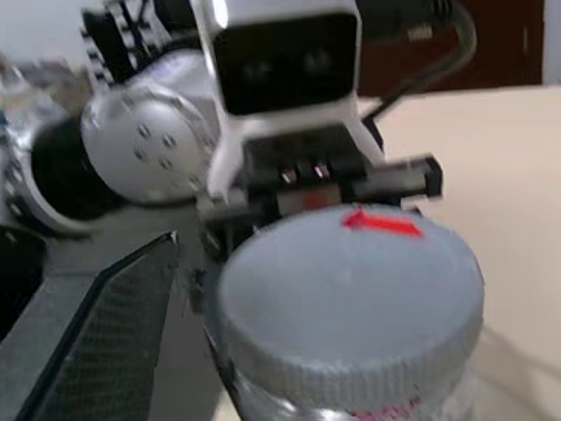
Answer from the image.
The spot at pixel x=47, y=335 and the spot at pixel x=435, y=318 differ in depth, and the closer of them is the spot at pixel x=47, y=335.
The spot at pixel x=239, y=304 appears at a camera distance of 4.5 in.
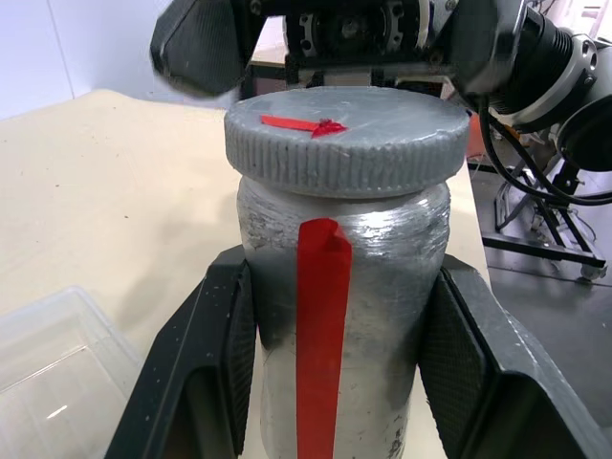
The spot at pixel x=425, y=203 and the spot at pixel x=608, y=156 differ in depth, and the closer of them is the spot at pixel x=425, y=203.
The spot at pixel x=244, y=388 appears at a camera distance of 2.9 in.
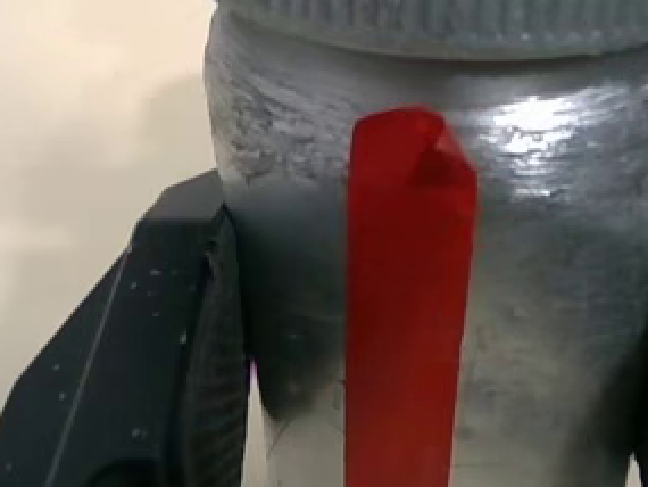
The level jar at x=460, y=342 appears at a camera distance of 2.7 in.
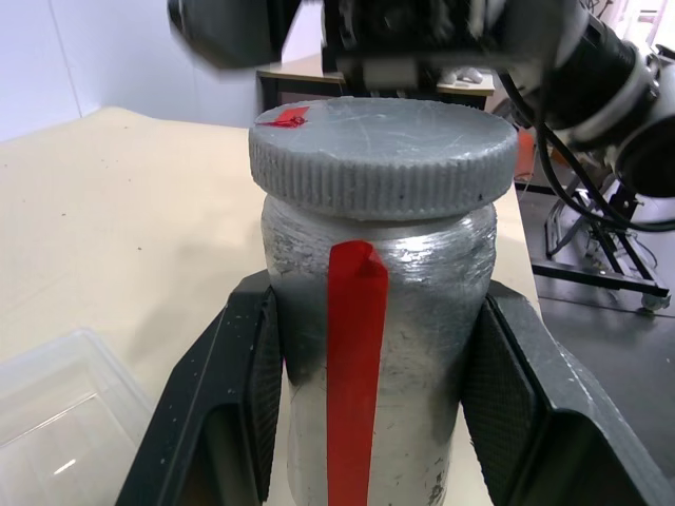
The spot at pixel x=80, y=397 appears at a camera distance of 9.6 in.
